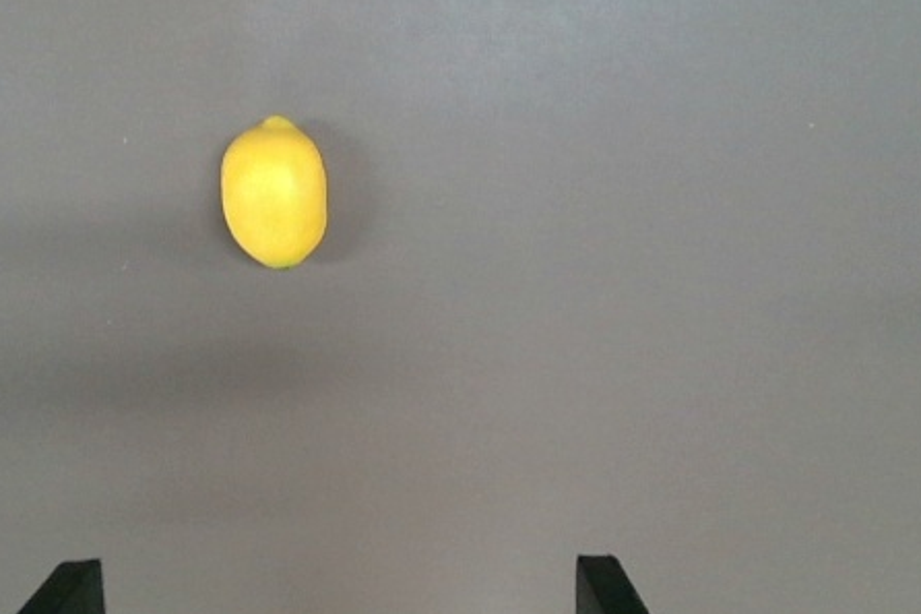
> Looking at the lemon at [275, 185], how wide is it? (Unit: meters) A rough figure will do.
0.06 m
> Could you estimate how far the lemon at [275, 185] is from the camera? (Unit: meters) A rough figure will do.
0.46 m
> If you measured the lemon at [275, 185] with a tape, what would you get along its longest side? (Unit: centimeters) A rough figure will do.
9 cm
